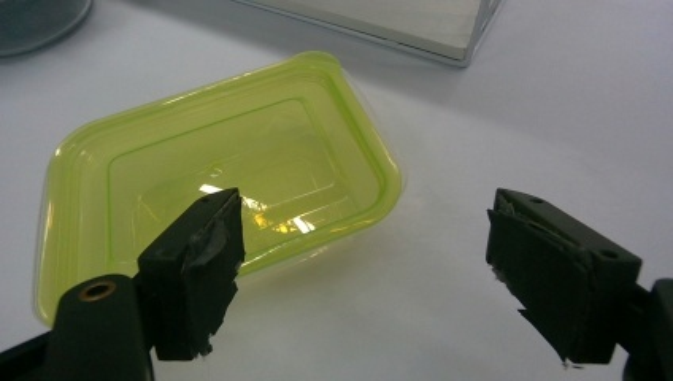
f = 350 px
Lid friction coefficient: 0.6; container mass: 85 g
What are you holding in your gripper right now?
Nothing, it's empty.
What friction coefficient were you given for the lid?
0.6
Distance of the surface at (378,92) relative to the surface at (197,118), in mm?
126mm.
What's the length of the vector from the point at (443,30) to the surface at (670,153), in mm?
160mm.
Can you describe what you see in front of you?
A clear plastic container with a translucent yellow-green lid sits on a white surface, with your two black gripper fingers open in the foreground. Part of a light panel-like object with a grey edge is at the top, and a dark rounded object is in the top left corner.
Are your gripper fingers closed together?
No, they are spread apart.
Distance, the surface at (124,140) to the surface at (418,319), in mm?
171mm.
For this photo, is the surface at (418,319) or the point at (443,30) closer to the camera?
The surface at (418,319).
